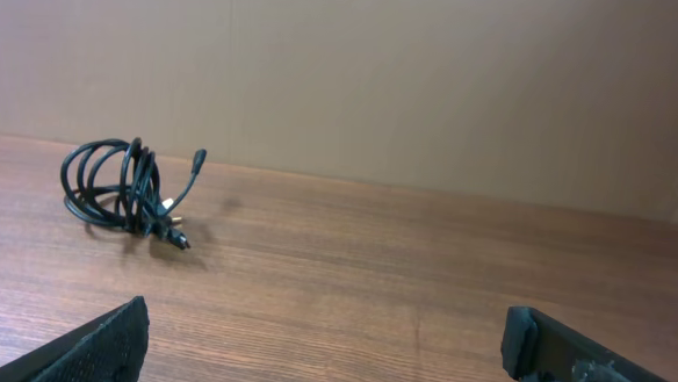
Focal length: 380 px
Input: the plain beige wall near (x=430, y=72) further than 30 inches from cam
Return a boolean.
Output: False
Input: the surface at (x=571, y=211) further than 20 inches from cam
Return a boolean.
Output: True
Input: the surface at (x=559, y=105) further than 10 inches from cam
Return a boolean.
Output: True
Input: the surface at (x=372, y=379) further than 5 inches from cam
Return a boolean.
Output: True
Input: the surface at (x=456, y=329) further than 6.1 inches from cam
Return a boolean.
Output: True
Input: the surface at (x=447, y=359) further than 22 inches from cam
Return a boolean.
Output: False
